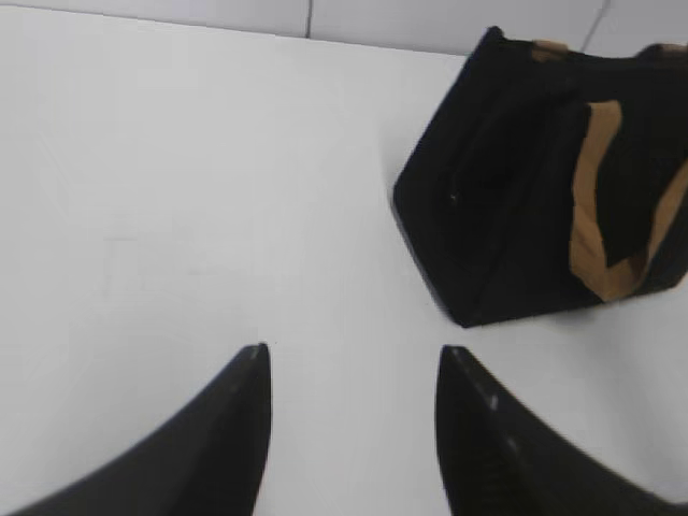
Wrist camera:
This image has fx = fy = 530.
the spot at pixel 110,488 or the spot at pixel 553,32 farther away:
the spot at pixel 553,32
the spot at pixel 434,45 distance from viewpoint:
0.649 m
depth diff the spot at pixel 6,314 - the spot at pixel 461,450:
0.209 m
